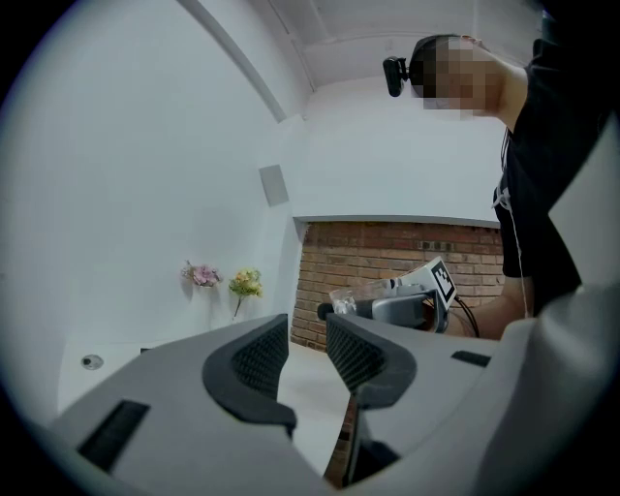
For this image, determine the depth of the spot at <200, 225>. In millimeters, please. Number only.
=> 499
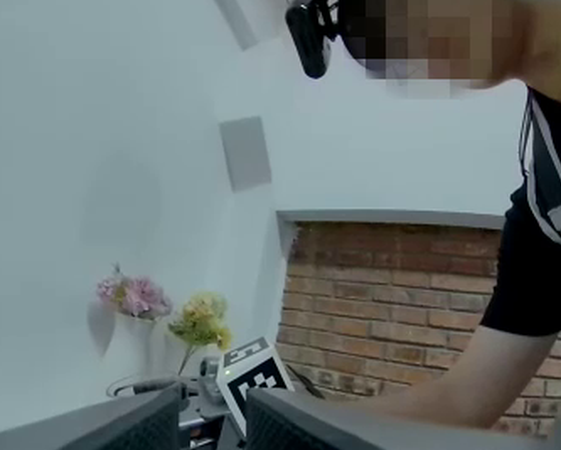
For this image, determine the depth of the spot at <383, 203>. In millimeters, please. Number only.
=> 790
